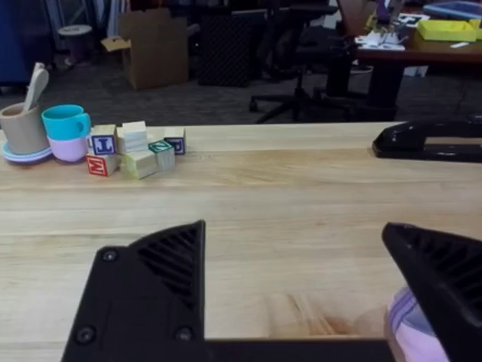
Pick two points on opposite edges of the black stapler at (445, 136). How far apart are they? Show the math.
True size ≈ 5.5 cm
Edges: (445, 121), (445, 160)
Apparent size = 160 − 121 = 39 px
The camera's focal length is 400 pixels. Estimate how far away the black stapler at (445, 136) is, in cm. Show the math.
Distance = focal length × true size / apparent size = 400 × 5.5 / 39 = 56.4 cm
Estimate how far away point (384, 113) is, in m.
1.602
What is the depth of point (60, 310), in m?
0.362
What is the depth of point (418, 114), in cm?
256.6
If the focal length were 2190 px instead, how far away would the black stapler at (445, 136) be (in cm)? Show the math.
Distance = focal length × true size / apparent size = 2190 × 5.5 / 39 = 308.8 cm
